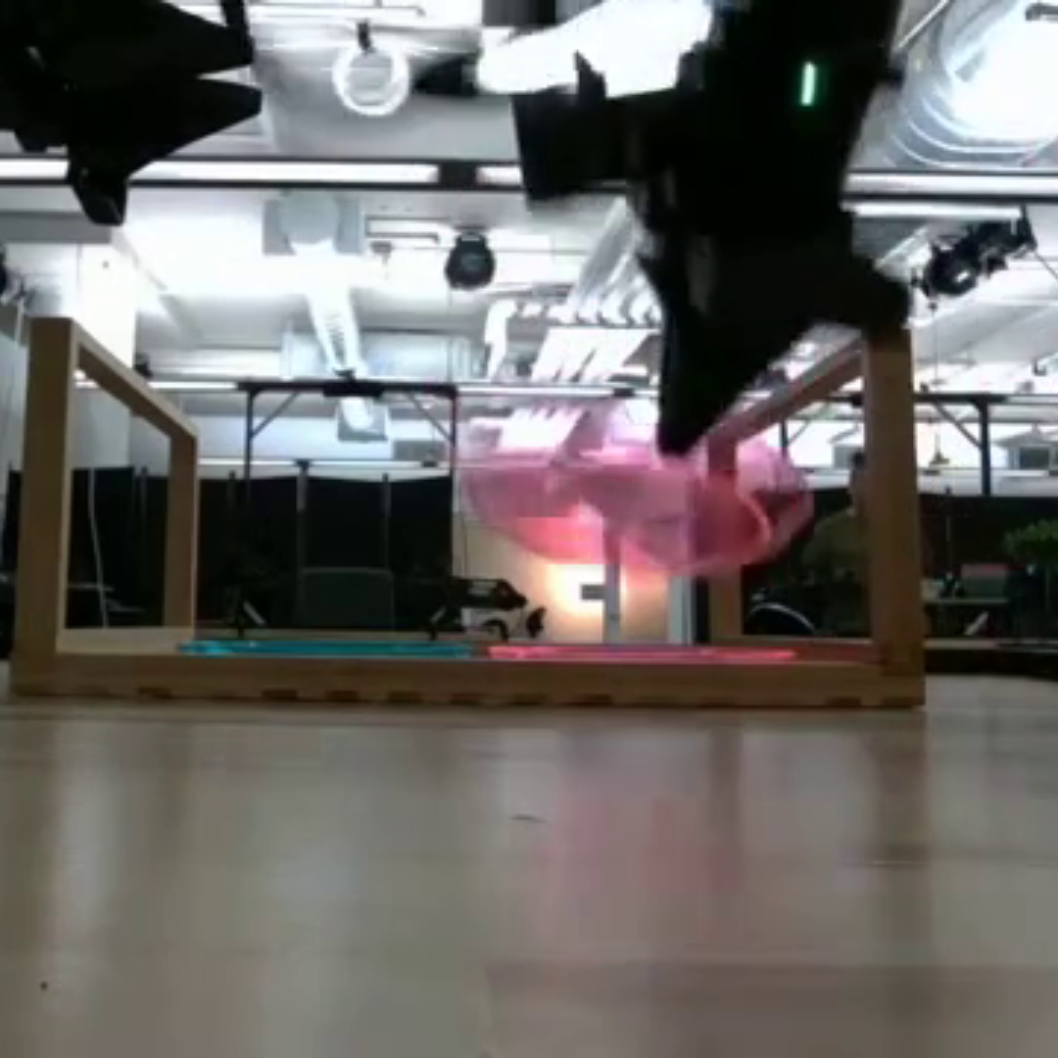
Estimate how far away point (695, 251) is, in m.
0.267
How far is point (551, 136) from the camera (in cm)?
28.9
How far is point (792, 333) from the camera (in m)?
0.260
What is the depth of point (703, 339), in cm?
34.3
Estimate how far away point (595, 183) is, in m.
0.293
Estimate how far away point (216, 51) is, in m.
0.393
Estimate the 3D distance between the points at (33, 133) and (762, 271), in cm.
32.3
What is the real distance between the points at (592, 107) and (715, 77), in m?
0.043
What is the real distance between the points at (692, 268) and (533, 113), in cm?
8.9
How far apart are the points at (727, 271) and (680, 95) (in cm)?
8.1
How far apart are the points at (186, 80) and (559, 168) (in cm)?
22.4
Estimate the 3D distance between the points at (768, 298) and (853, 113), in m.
0.089
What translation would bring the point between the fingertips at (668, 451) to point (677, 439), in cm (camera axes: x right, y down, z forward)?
0.1, -0.4, -0.9
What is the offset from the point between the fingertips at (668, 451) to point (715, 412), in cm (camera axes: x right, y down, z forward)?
1.2, -1.3, -2.0
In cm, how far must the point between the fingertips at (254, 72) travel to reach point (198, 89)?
3.2
